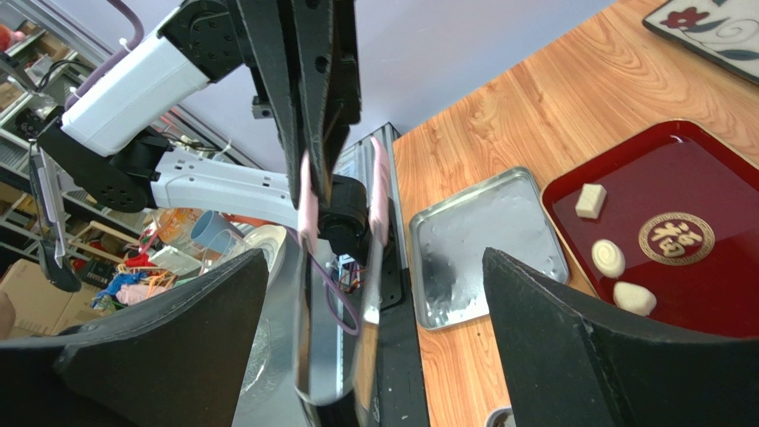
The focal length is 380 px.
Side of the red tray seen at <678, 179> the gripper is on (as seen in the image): left
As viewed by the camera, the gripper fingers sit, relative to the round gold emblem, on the left.
